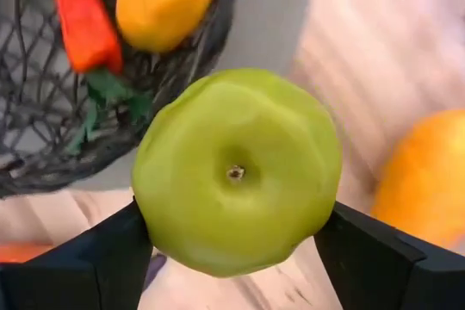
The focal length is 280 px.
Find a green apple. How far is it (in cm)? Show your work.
Pixel: (235, 176)
Edges: (155, 244), (317, 102)
Size in pixels = √((317 - 155)² + (244 - 102)²) = 215 px
Real size ≈ 6.7 cm
Depth = focal length × real size / size in pixels = 280 × 6.7 / 215 = 8.7 cm
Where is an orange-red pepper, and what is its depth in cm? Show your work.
Pixel: (89, 38)
Edges: (64, 41), (115, 31)
Size in pixels = √((115 - 64)² + (41 - 31)²) = 52 px
Real size ≈ 3.3 cm
Depth = focal length × real size / size in pixels = 280 × 3.3 / 52 = 17.8 cm
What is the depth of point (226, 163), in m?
0.083
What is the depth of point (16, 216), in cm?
25.5
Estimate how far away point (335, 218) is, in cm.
8.7
